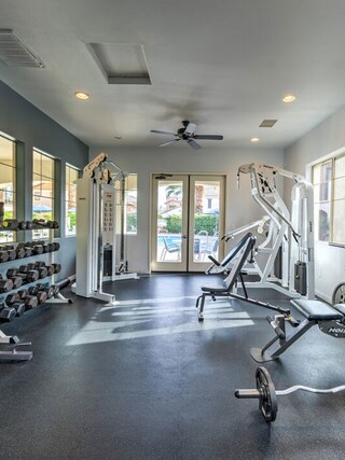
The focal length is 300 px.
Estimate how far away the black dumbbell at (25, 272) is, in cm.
354.7
